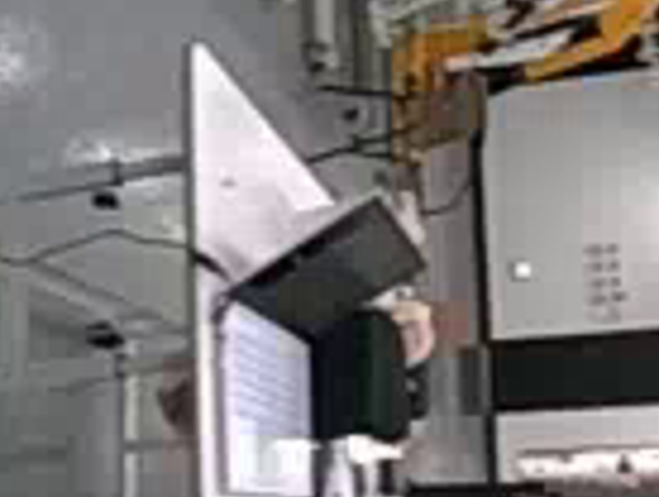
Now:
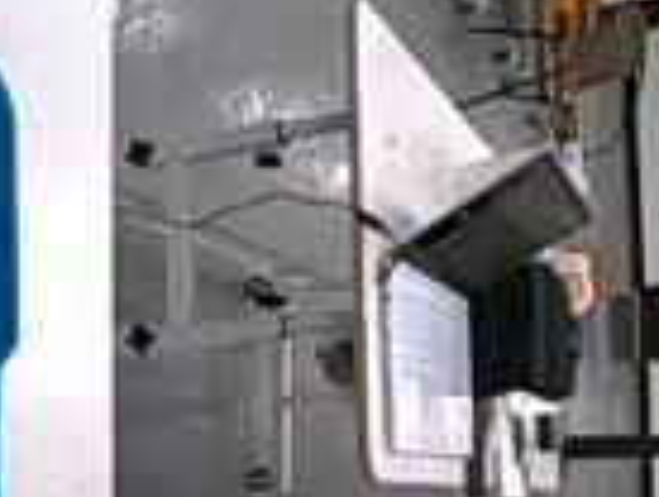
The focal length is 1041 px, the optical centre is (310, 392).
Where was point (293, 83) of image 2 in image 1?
[136, 127]
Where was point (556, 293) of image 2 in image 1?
[392, 337]
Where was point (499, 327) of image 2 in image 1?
[337, 371]
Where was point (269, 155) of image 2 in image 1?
[106, 195]
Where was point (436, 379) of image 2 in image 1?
[273, 421]
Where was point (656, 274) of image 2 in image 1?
[502, 329]
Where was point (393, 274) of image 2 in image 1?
[228, 315]
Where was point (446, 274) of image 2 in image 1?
[284, 317]
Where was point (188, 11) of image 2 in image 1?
[33, 54]
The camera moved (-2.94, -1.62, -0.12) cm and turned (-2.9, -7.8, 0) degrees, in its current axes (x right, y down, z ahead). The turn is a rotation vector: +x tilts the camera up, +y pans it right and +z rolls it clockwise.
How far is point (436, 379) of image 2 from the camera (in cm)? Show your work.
Same point in image 1: (273, 421)
Lens distortion: small
With the camera's turn undone = (273, 421) rotated by (2.9, 7.8, 0) degrees = (415, 368)
Parallax in x = 415 - 436 = -21 px
Pixels from centre = 415 - 310 = 105 px
Depth = (focal length * move right - pixels from centre * move ahead) / parallax = (1041 * (-2.94) - 105 * (-0.12)) / (-21) = (-3060.54 - (-12.6)) / (-21) = -3047.94 / (-21) = 145.1 cm
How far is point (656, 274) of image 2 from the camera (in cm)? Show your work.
Same point in image 1: (502, 329)
Lens distortion: small
With the camera's turn undone = (502, 329) rotated by (2.9, 7.8, 0) degrees = (655, 273)
Parallax in x = 655 - 656 = -1 px, too small to triangulate
Depth by eye ≈ 817.2 cm
